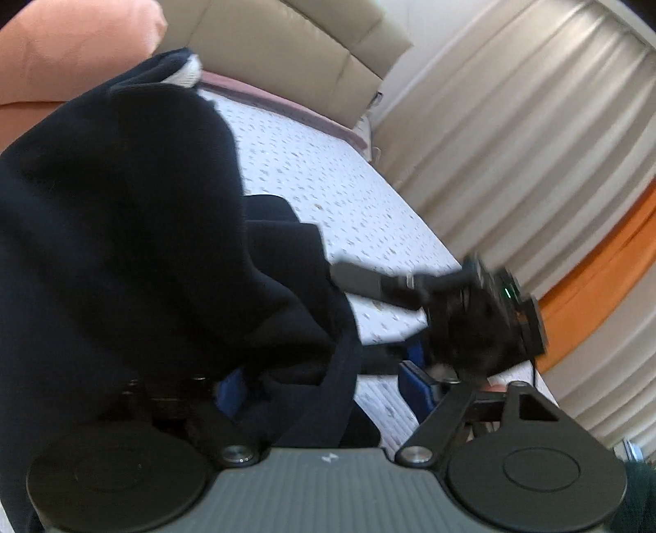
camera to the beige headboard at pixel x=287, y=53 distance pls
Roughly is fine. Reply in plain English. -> The camera depth at the beige headboard at pixel x=287, y=53 is 0.77 m.
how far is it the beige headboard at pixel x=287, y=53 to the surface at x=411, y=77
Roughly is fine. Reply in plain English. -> In the real scene, the beige headboard at pixel x=287, y=53 and the surface at x=411, y=77 are separated by 1.05 m, point to point.
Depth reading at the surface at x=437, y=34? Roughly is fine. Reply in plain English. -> The range from the camera to the surface at x=437, y=34 is 1.19 m.
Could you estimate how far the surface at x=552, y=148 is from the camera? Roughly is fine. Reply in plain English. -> The surface at x=552, y=148 sits 1.08 m from the camera.
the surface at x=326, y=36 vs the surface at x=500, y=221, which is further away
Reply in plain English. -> In terms of distance to the camera, between the surface at x=326, y=36 and the surface at x=500, y=221 the larger belongs to the surface at x=500, y=221.
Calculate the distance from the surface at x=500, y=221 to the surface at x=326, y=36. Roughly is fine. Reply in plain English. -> The distance of the surface at x=500, y=221 from the surface at x=326, y=36 is about 1.13 m.
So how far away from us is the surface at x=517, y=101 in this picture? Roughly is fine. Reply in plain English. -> The depth of the surface at x=517, y=101 is 1.13 m.
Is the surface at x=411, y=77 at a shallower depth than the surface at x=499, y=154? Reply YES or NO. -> NO.
